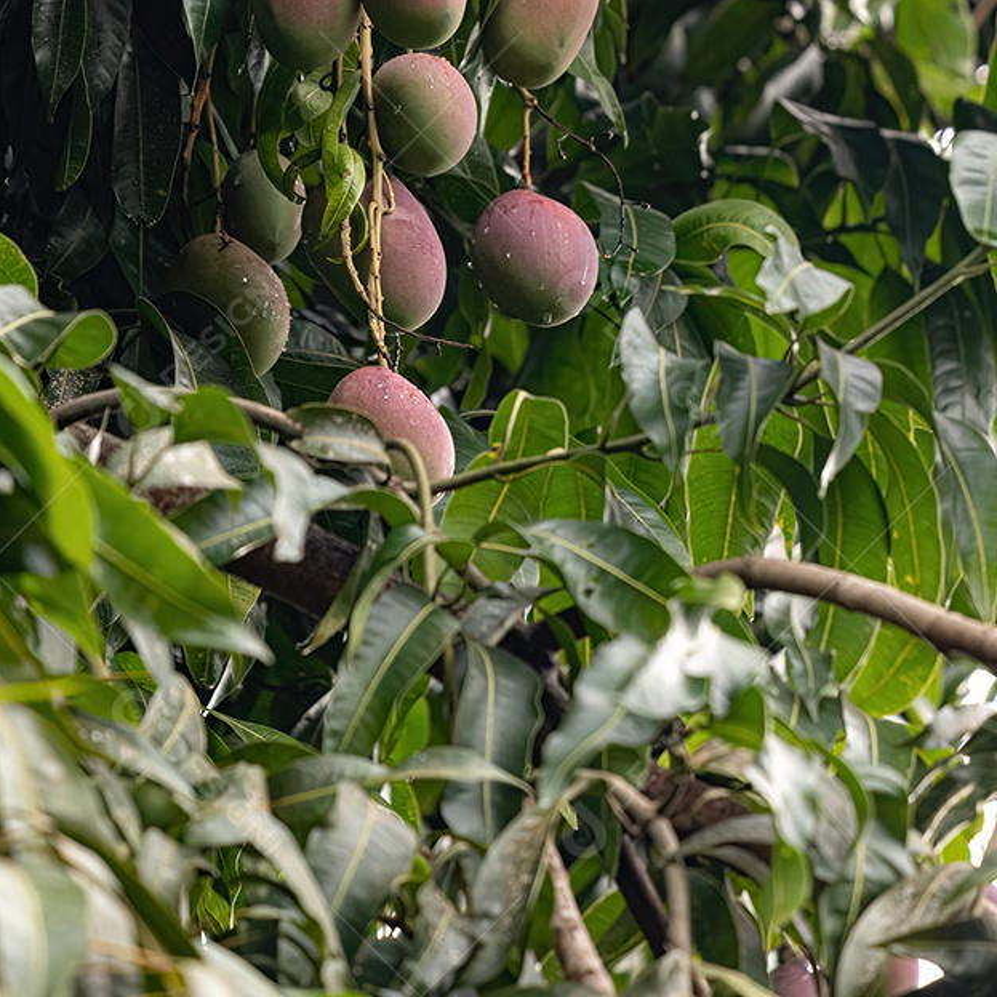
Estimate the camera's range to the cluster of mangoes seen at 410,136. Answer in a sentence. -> Relative to the camera, the cluster of mangoes seen at 410,136 sits at a depth of 2.00m.
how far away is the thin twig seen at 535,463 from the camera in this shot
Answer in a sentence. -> The camera sees the thin twig seen at 535,463 at a depth of 1.61m.
